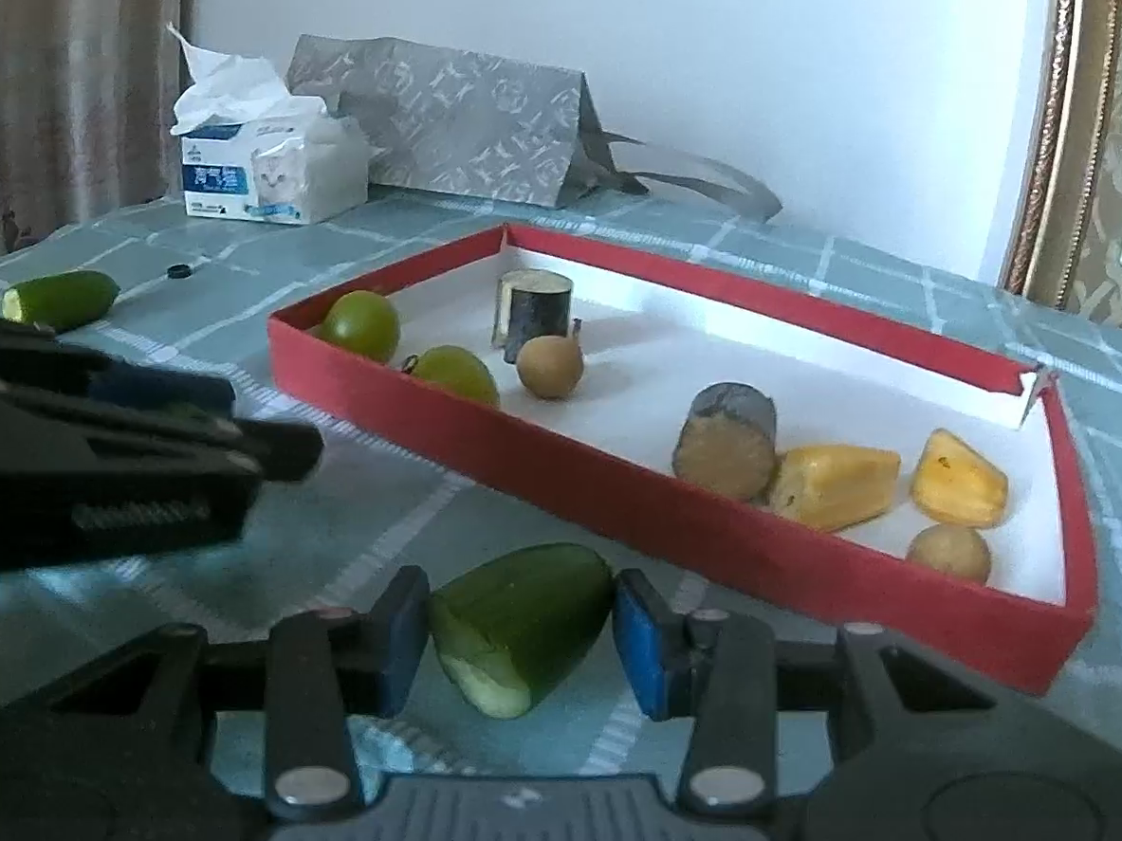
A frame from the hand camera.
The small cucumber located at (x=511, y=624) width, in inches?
1.0
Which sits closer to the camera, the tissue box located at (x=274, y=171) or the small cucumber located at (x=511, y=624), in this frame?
small cucumber
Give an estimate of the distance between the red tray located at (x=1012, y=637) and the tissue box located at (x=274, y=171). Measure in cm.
52.7
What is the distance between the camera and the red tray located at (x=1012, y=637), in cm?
15.9
